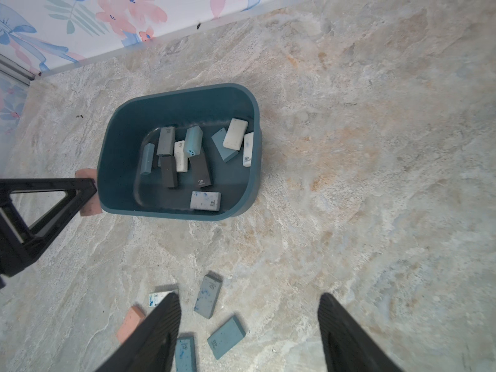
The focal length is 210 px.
Query: Answer right or left: where is the pink eraser at pixel <135, 316> relative to the teal eraser at pixel <230, 334> in the photo?
Result: left
Query: If the pink eraser at pixel <135, 316> had to go to where the white eraser at pixel <234, 138> is, what would the move be in the camera's left/right, up/down and forward/back directions? Use cm.
Result: 14.1 right, 23.7 up, 0.2 back
Query: Which direction on screen, down or up, brings the white eraser at pixel <234, 138> to the teal eraser at pixel <230, 334>?
Result: down
